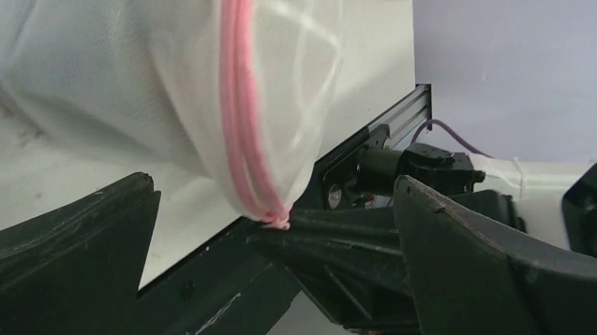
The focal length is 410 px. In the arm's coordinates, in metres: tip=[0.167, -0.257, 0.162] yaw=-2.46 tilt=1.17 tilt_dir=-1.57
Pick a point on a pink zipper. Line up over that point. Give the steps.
Pink zipper: at (251, 177)
Where the gripper would land: (244, 177)
Error right in the picture: about 0.002 m
Error up in the picture: about 0.001 m
Picture right, in the arm's axes = (cos(yaw), sin(yaw)) = (cos(-2.46), sin(-2.46)) = (-0.777, -0.630)
Picture up, in the arm's axes = (-sin(yaw), cos(yaw)) = (0.630, -0.777)
Move = error right * picture right + error up * picture up = 0.002 * (-0.777, -0.630) + 0.001 * (0.630, -0.777) = (-0.001, -0.002) m
Target = tip + move = (0.167, -0.257) + (-0.001, -0.002) = (0.166, -0.259) m
Length of the move = sqrt((-0.001)^2 + (-0.002)^2) = 0.002 m
Lined up already (within 0.02 m)? 0.002 < 0.02, so yes
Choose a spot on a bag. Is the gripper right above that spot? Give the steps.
Bag: at (163, 7)
Where the gripper would land: (244, 177)
Error right in the picture: about -0.020 m
Error up in the picture: about 0.064 m
Picture right, in the arm's axes = (cos(yaw), sin(yaw)) = (cos(-2.46), sin(-2.46)) = (-0.777, -0.630)
Picture up, in the arm's axes = (-sin(yaw), cos(yaw)) = (0.630, -0.777)
Move = error right * picture right + error up * picture up = -0.020 * (-0.777, -0.630) + 0.064 * (0.630, -0.777) = (0.056, -0.037) m
Target = tip + move = (0.167, -0.257) + (0.056, -0.037) = (0.223, -0.294) m
Length of the move = sqrt(0.056^2 + (-0.037)^2) = 0.067 m
Lined up (within 0.02 m)? 0.067 >= 0.02, so no
